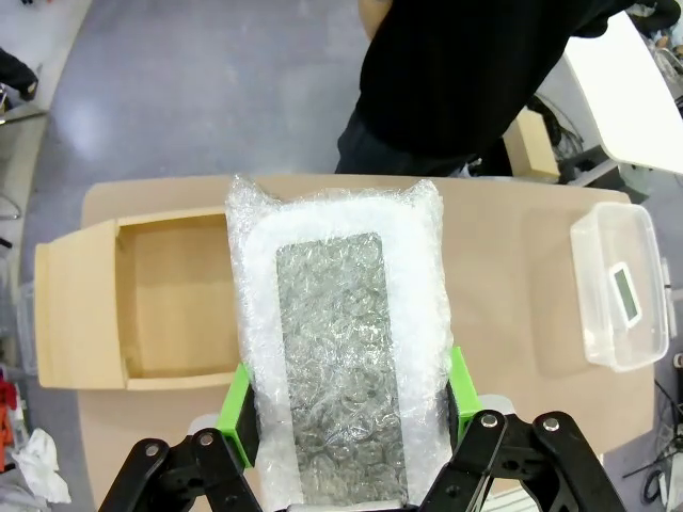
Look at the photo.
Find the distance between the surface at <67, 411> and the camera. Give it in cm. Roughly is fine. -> It's 123 centimetres away.
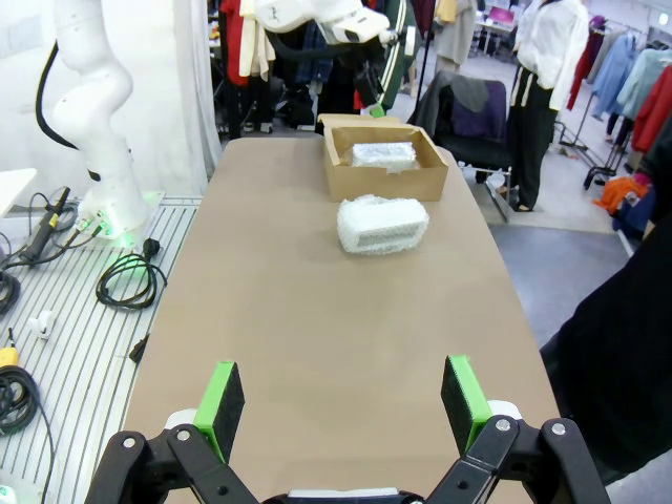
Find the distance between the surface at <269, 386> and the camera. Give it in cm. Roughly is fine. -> It's 48 centimetres away.
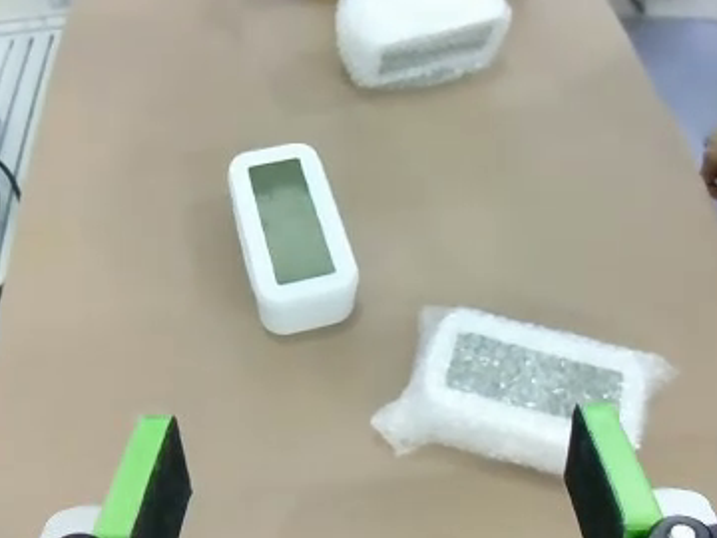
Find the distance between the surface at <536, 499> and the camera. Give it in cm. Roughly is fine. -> It's 44 centimetres away.
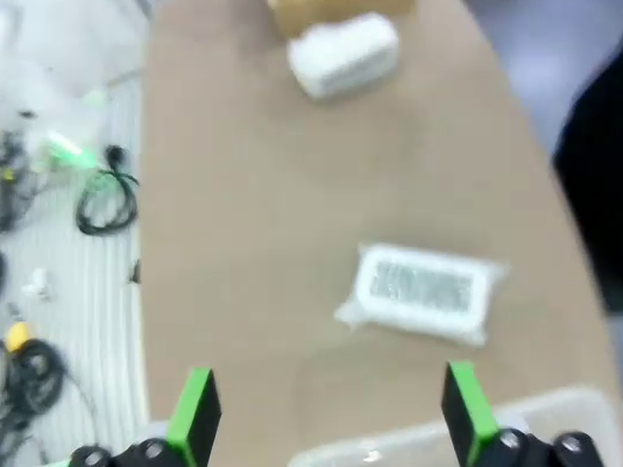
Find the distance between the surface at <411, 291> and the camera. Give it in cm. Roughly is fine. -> It's 44 centimetres away.
